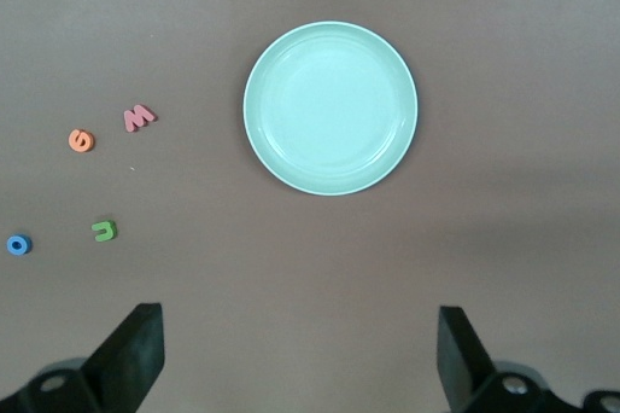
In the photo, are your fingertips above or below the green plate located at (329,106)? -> Below.
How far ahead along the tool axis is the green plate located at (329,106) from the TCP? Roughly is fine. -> About 40 cm.
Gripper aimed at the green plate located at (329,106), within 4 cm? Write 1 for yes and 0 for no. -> 0
